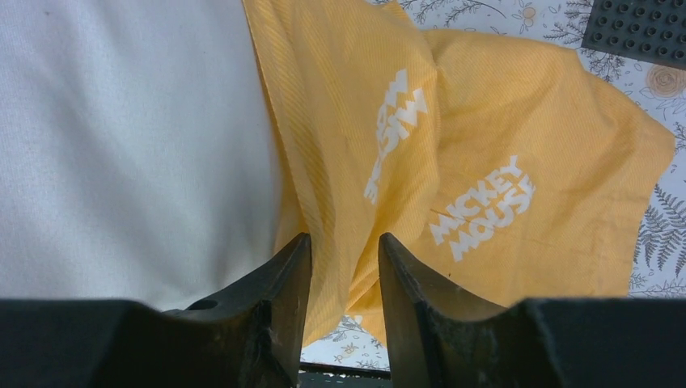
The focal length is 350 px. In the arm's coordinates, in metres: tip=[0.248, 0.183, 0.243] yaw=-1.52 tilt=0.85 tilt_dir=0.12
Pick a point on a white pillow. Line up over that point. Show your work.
White pillow: at (141, 173)
Spot straight below the gripper: (356, 219)
Gap right in the image ≈ -0.060 m
Gap up in the image ≈ 0.027 m
Image right, in the arm's axes = (cos(yaw), sin(yaw)) = (cos(-1.52), sin(-1.52)) = (0.051, -0.999)
Image up, in the arm's axes = (-sin(yaw), cos(yaw)) = (0.999, 0.051)
Move = gap right · image right + gap up · image up = -0.060 · (0.051, -0.999) + 0.027 · (0.999, 0.051) = (0.024, 0.061) m
New position = tip + move = (0.248, 0.183) + (0.024, 0.061) = (0.272, 0.244) m
Length of the move = √(0.024² + 0.061²) = 0.066 m
Lined up before moving (within 0.02 m)? 0.066 ≥ 0.02, so no
